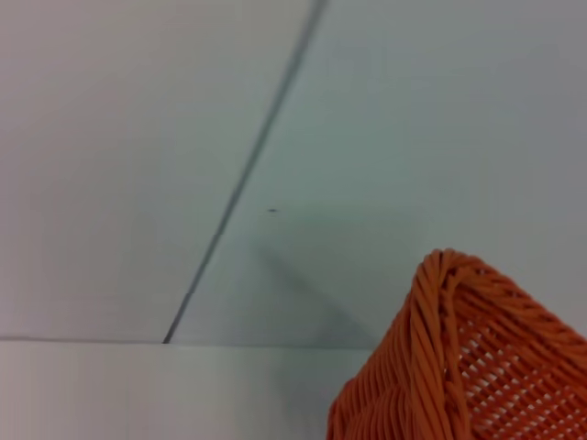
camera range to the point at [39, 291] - 320 mm
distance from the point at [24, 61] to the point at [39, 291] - 168 mm
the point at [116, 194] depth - 263 mm
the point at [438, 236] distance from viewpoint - 366 mm
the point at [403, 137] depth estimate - 269 mm
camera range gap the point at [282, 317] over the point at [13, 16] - 236 mm
